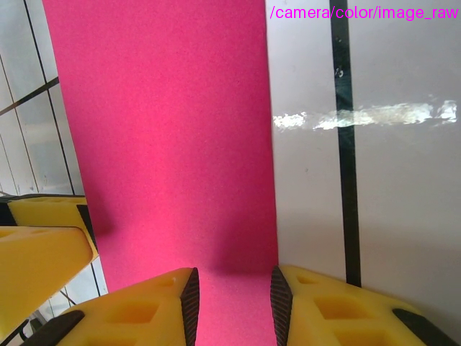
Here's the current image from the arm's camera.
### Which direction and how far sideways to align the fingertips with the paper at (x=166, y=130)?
0.026 m to the left

